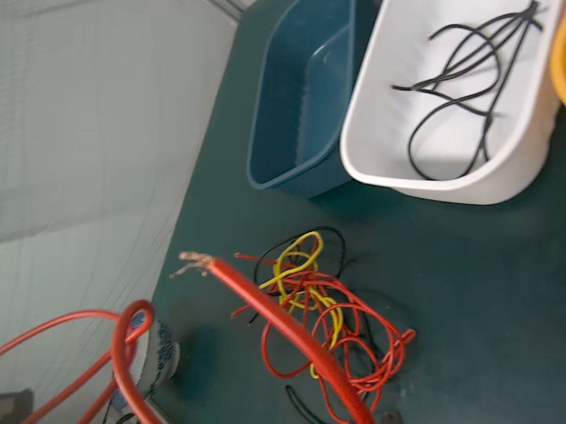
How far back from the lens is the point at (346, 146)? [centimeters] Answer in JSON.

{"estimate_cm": 30.8}

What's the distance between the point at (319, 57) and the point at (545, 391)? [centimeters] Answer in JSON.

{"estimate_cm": 46.0}

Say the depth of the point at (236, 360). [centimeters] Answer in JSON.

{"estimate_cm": 46.8}

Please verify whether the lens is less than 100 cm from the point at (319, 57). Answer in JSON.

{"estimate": true}

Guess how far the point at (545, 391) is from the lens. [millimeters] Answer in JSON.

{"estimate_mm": 185}

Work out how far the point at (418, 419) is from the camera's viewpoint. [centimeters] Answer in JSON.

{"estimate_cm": 24.8}

